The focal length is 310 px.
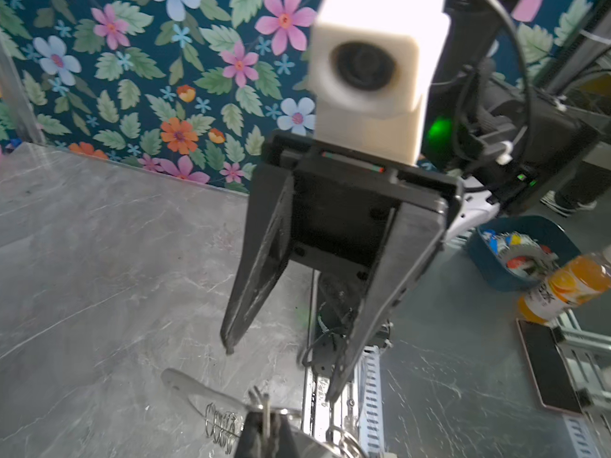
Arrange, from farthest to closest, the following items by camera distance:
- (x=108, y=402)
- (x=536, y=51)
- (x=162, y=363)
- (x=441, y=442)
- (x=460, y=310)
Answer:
(x=460, y=310) → (x=536, y=51) → (x=441, y=442) → (x=162, y=363) → (x=108, y=402)

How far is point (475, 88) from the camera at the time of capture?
0.23 m

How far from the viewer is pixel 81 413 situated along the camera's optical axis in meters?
0.39

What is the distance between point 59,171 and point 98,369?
1.466 feet

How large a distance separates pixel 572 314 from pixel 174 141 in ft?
3.21

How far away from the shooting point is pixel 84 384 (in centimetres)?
40.9

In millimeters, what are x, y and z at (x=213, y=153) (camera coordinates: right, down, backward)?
(-223, -167, -737)

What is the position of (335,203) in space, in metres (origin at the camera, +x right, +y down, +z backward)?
(0.014, -0.012, -0.165)

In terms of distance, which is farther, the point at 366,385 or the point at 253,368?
the point at 366,385

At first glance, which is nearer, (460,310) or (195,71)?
(195,71)

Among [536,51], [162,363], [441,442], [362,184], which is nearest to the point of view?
[362,184]

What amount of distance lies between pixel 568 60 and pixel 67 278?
34.19 inches

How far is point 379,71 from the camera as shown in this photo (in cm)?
10.5

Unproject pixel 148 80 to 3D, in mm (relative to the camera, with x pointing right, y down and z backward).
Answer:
(-324, -284, -624)

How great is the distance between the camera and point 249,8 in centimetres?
53.7

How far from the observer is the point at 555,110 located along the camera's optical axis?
33.2cm

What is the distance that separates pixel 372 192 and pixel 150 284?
0.51 m

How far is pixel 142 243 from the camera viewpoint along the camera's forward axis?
58.1cm

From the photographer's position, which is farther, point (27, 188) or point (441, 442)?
point (27, 188)

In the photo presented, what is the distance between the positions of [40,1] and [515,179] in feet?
2.66

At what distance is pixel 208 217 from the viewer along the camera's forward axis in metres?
0.67

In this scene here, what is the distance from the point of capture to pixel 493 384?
23.32 inches

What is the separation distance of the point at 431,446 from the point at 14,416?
0.60m
